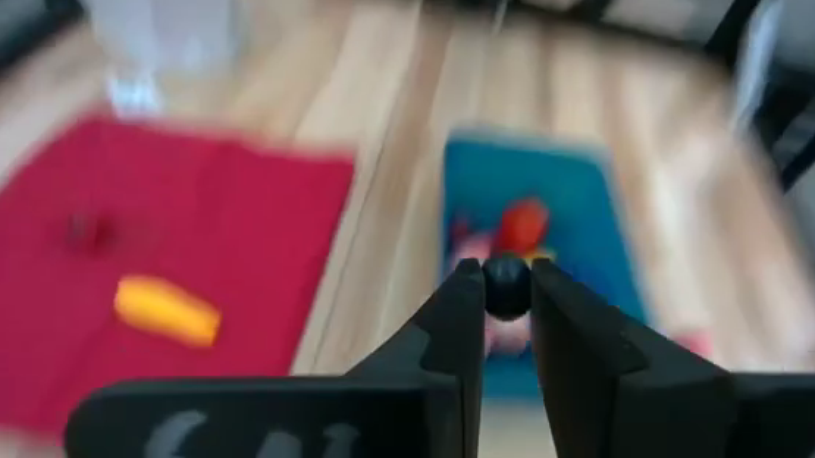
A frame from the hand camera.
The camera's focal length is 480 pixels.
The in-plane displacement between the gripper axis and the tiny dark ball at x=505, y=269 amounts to 0mm right and 4mm up.
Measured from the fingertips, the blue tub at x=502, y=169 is 279mm away.
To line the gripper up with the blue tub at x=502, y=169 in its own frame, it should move 23mm right and 54mm down.
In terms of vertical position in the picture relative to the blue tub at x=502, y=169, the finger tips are further down.
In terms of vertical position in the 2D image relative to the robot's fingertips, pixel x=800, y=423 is further down.
